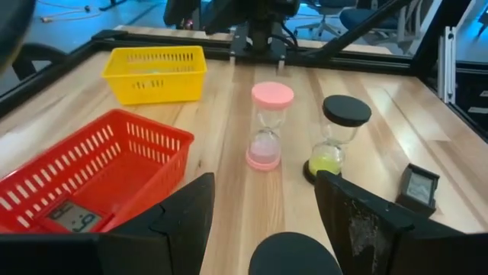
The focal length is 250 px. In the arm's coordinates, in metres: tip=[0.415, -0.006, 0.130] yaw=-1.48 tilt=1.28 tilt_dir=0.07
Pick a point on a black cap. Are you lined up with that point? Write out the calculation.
Black cap: at (293, 256)
Where the gripper would land if it went straight down: (260, 235)
Offset right in the image ≈ 0.016 m
Offset up in the image ≈ -0.011 m
Image right, in the arm's axes = (cos(yaw), sin(yaw)) = (cos(-1.48), sin(-1.48)) = (0.091, -0.996)
Image up, in the arm's axes = (-sin(yaw), cos(yaw)) = (0.996, 0.091)
Move = offset right * image right + offset up * image up = 0.016 * (0.091, -0.996) + (-0.011) * (0.996, 0.091) = (-0.009, -0.017) m
New position = tip + move = (0.415, -0.006) + (-0.009, -0.017) = (0.406, -0.023) m
Length of the move = sqrt((-0.009)^2 + (-0.017)^2) = 0.019 m
Lined up (within 0.02 m)? 0.019 < 0.02, so yes
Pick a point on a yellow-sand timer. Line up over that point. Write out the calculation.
Yellow-sand timer: at (335, 137)
Where the gripper would land if it went straight down: (260, 235)
Offset right in the image ≈ 0.085 m
Offset up in the image ≈ 0.129 m
Image right, in the arm's axes = (cos(yaw), sin(yaw)) = (cos(-1.48), sin(-1.48)) = (0.091, -0.996)
Image up, in the arm's axes = (-sin(yaw), cos(yaw)) = (0.996, 0.091)
Move = offset right * image right + offset up * image up = 0.085 * (0.091, -0.996) + 0.129 * (0.996, 0.091) = (0.136, -0.073) m
New position = tip + move = (0.415, -0.006) + (0.136, -0.073) = (0.551, -0.079) m
Length of the move = sqrt(0.136^2 + (-0.073)^2) = 0.154 m
Lined up already (within 0.02 m)? 0.154 >= 0.02, so no
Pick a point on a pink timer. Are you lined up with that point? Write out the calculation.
Pink timer: at (268, 125)
Where the gripper would land if it went straight down: (260, 235)
Offset right in the image ≈ 0.018 m
Offset up in the image ≈ 0.153 m
Image right, in the arm's axes = (cos(yaw), sin(yaw)) = (cos(-1.48), sin(-1.48)) = (0.091, -0.996)
Image up, in the arm's axes = (-sin(yaw), cos(yaw)) = (0.996, 0.091)
Move = offset right * image right + offset up * image up = 0.018 * (0.091, -0.996) + 0.153 * (0.996, 0.091) = (0.154, -0.004) m
New position = tip + move = (0.415, -0.006) + (0.154, -0.004) = (0.569, -0.010) m
Length of the move = sqrt(0.154^2 + (-0.004)^2) = 0.154 m
Lined up (within 0.02 m)? 0.154 >= 0.02, so no
